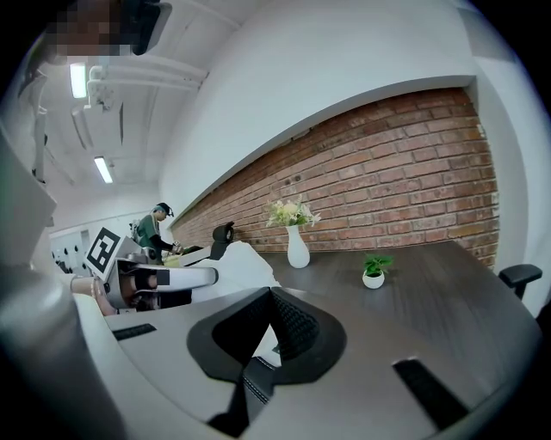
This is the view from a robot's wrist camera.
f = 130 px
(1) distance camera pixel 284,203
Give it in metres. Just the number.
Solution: 0.817
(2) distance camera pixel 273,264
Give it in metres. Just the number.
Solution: 0.718
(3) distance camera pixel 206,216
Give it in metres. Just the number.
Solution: 1.586
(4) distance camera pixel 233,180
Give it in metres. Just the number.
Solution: 1.091
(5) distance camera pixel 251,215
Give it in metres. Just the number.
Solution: 1.027
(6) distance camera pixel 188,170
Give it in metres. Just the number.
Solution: 1.411
